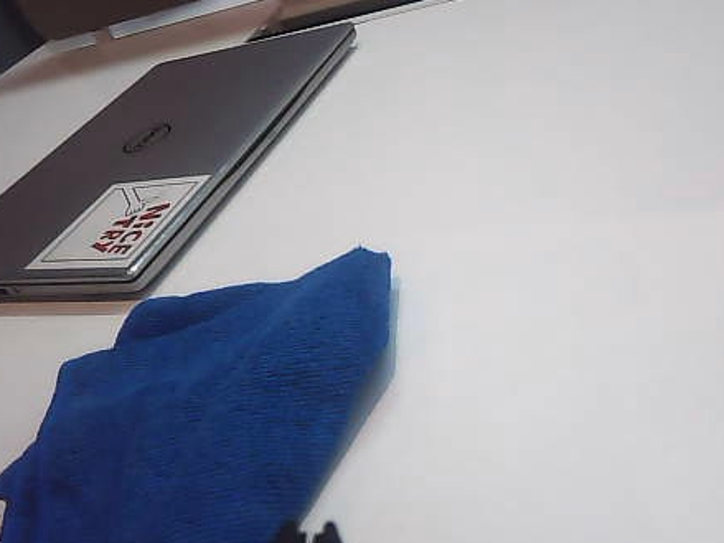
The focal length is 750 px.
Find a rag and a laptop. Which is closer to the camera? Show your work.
Rag: pixel (193, 464), depth ≈ 27.0 cm
Laptop: pixel (144, 165), depth ≈ 54.1 cm
Comparison: 27.0 < 54.1
Answer: rag
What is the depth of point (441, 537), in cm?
24.0
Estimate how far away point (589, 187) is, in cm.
35.9
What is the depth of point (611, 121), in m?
0.400
